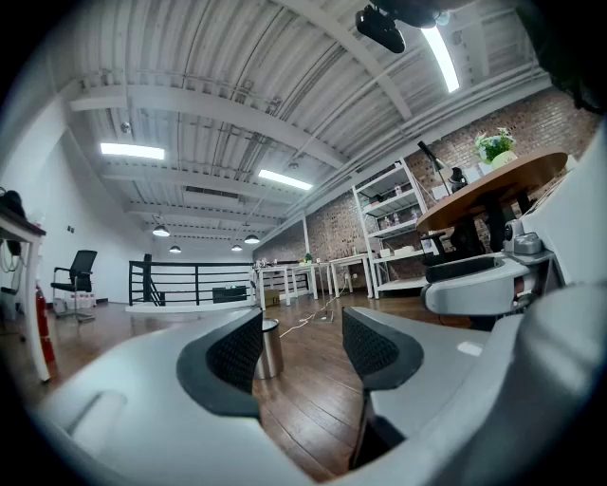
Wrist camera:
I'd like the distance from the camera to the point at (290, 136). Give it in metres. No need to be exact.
Looks like 2.0 m.
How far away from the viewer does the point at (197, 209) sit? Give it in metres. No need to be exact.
Somewhere near 4.1 m.
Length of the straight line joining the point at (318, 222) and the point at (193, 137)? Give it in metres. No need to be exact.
Straight line: 3.6 m.
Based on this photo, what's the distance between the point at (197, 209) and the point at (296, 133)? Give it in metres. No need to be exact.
It comes to 4.1 m.
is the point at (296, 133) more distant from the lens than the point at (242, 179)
nope
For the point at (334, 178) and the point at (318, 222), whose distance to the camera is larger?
The point at (318, 222) is more distant.
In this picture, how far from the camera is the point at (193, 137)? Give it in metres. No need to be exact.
The point at (193, 137) sits about 1.9 m away.
